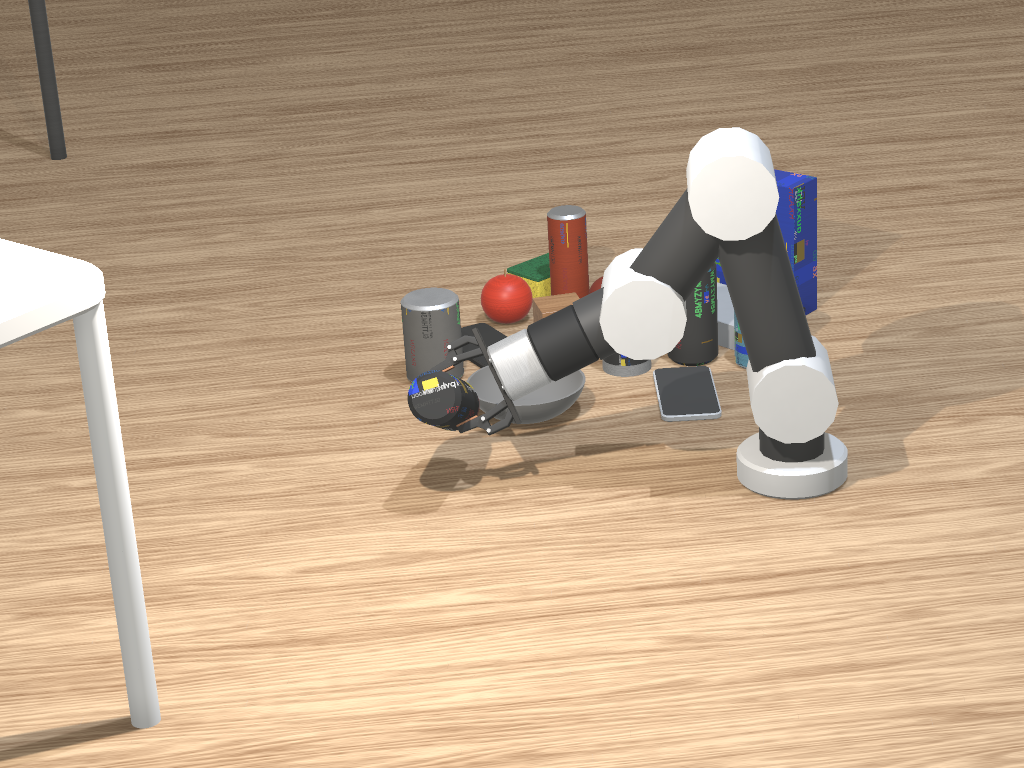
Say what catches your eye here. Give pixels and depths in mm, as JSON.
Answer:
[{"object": "phone", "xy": [686, 394], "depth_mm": 2714}]

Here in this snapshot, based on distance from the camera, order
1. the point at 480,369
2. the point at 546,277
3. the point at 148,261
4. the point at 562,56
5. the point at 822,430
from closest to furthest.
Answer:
the point at 822,430, the point at 480,369, the point at 546,277, the point at 148,261, the point at 562,56

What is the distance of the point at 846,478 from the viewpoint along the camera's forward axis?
2.482 meters

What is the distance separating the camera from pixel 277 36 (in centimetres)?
453.7

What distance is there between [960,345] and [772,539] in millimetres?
591

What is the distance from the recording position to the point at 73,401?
2.825m

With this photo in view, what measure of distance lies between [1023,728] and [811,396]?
52.5 centimetres

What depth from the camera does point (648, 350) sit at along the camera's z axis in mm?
2428

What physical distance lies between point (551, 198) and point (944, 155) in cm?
64.8

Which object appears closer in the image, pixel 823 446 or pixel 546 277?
pixel 823 446

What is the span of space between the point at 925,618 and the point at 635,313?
471mm

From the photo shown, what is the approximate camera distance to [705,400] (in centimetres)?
269.4

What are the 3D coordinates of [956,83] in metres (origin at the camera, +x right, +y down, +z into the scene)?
(0.795, -0.538, 3.935)

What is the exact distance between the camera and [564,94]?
158.04 inches

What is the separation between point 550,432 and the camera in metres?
2.653

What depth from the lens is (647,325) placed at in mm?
2417

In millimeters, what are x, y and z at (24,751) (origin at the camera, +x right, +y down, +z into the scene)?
(-457, 344, 2060)

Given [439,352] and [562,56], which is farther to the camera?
[562,56]
